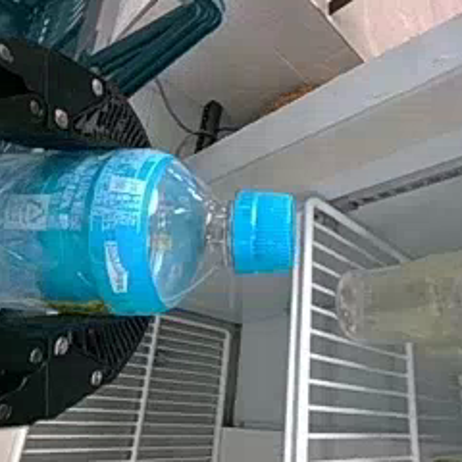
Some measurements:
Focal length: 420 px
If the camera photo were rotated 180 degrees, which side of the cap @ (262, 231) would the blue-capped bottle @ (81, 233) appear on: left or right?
Right

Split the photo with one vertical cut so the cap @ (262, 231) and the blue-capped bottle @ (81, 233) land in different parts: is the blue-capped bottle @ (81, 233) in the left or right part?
Left

